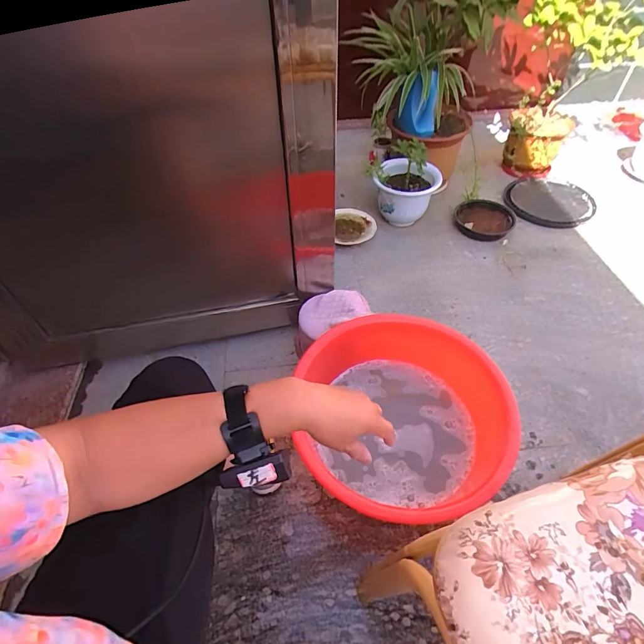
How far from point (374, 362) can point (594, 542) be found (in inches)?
28.01

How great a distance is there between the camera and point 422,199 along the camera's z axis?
135.3 cm

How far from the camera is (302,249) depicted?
111.3 centimetres

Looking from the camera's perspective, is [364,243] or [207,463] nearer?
[207,463]

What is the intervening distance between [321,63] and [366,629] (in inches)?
50.82

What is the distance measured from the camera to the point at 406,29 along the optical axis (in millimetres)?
1354

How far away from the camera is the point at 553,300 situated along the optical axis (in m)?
1.160

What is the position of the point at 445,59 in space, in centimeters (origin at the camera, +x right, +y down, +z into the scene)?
(40.2, -85.8, 126.5)

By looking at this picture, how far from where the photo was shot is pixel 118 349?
1032mm

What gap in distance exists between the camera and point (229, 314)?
3.375 ft

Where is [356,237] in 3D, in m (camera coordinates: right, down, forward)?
(0.123, -0.304, 1.399)

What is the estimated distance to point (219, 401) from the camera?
38.6cm

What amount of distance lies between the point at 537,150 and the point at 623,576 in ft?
5.124

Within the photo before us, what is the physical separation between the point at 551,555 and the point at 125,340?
1.002 meters

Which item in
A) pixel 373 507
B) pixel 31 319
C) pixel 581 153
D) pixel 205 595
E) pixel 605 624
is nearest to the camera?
pixel 605 624

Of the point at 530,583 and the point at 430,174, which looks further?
the point at 430,174

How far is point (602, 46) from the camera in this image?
3.891 feet

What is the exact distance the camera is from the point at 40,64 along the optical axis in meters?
0.589

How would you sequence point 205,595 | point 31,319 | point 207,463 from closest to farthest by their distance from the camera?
point 207,463 < point 205,595 < point 31,319

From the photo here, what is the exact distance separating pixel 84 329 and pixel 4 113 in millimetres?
476

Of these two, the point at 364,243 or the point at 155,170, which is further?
the point at 364,243

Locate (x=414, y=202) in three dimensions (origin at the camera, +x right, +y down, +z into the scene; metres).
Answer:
(0.324, -0.420, 1.356)

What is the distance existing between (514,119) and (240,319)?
1264 mm
